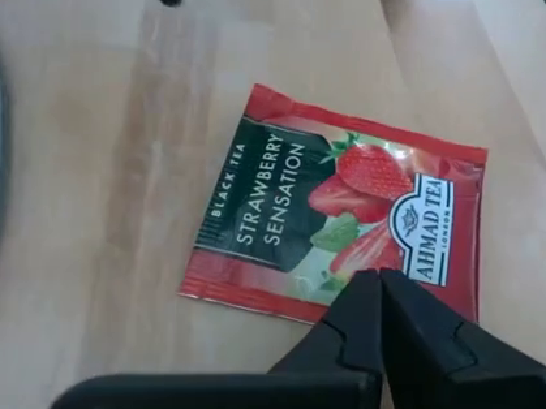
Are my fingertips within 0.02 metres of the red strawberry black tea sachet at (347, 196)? No
